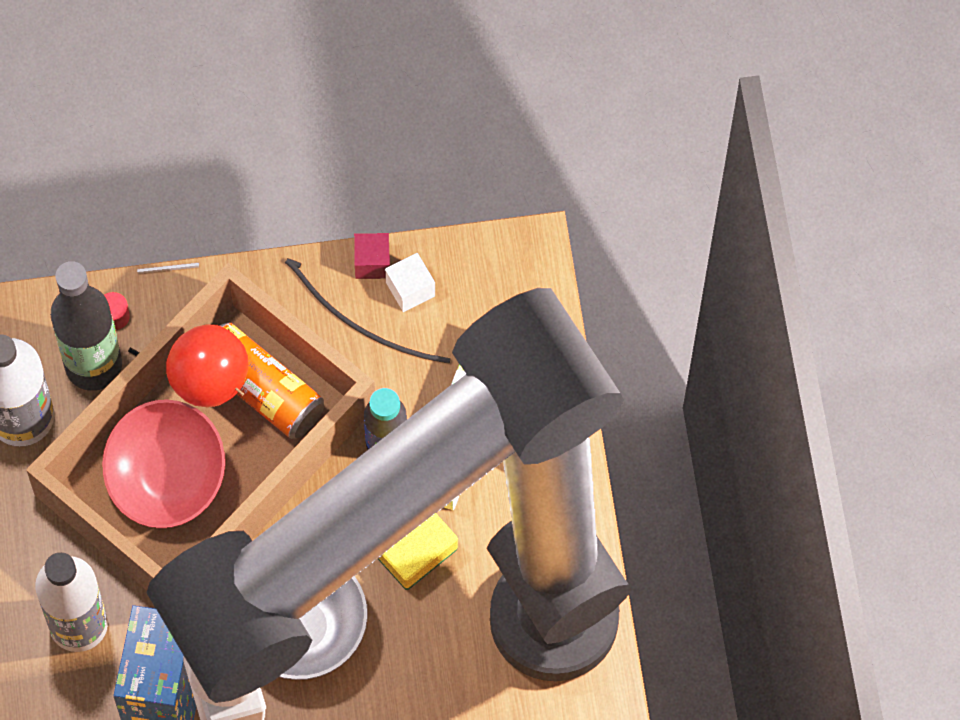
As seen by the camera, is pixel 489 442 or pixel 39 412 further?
pixel 39 412

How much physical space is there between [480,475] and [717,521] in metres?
1.299

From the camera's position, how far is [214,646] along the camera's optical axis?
9.397 ft

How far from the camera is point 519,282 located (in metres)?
3.652

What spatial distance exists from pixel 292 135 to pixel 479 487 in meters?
1.006

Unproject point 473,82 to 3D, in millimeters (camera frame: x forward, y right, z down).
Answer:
(4480, -8, -357)

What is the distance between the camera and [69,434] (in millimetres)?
3504

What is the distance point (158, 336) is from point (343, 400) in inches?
7.92

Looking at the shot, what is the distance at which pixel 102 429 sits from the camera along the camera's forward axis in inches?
140.02

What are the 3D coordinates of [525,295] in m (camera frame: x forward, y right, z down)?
(2.819, 0.037, -0.052)

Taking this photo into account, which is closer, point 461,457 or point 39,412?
point 461,457

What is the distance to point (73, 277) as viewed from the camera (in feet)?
11.150

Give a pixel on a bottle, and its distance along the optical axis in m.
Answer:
[71, 602], 3.372 m

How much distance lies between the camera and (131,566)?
3.484m

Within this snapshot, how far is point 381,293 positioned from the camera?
11.962 feet

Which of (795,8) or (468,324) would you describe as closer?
(468,324)

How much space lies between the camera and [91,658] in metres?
3.495

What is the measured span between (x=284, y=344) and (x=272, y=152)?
86.9 centimetres
